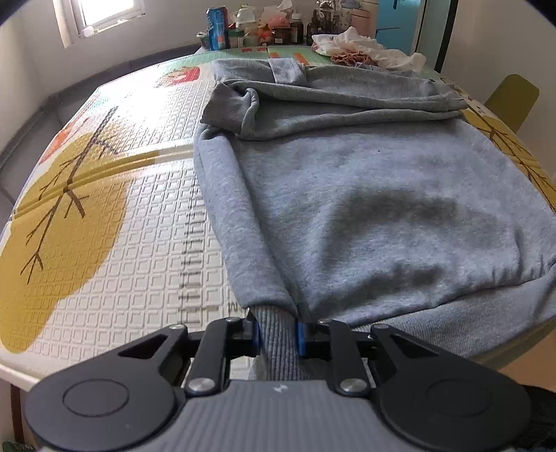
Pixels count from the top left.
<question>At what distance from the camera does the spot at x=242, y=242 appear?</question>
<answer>16.8 centimeters</answer>
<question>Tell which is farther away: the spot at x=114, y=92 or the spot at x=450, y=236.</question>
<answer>The spot at x=114, y=92</answer>
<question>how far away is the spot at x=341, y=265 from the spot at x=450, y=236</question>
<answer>11.4 centimeters</answer>
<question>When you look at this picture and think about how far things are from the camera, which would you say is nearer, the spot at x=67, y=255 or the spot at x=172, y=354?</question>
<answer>The spot at x=172, y=354</answer>
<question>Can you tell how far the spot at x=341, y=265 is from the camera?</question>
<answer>18.3 centimeters</answer>
